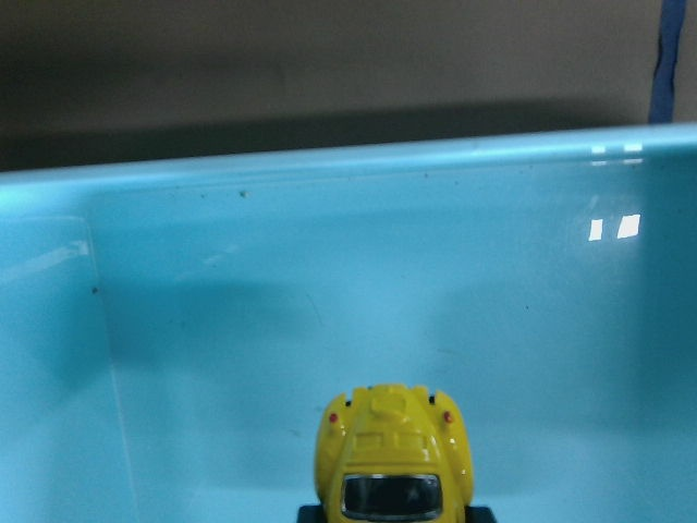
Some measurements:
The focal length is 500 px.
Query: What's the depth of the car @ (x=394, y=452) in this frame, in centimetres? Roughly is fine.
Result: 13 centimetres
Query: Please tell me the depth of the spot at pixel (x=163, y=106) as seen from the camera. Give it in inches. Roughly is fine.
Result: 8 inches
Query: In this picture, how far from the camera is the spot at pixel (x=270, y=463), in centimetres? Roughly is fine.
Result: 24 centimetres
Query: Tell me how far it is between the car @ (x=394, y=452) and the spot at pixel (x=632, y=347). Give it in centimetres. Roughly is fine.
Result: 15 centimetres
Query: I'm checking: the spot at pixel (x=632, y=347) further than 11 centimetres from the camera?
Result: yep
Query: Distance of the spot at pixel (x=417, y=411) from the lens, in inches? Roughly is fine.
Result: 5 inches
